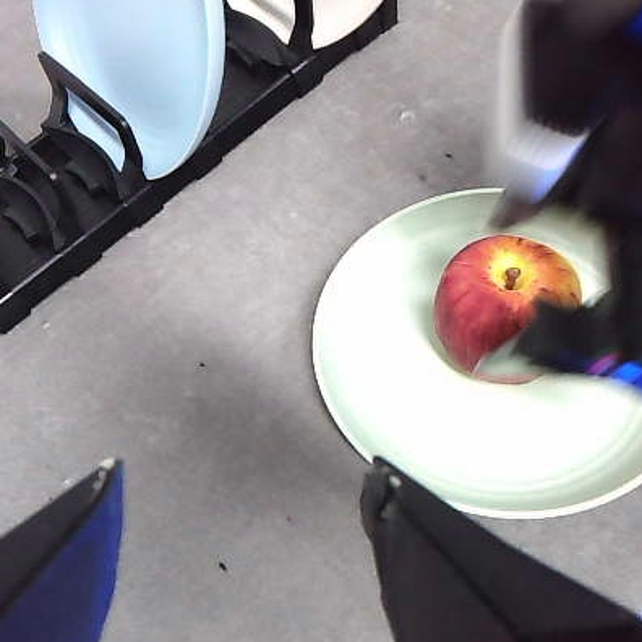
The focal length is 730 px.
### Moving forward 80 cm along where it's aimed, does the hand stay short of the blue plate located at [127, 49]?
No

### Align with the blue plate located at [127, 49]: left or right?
left

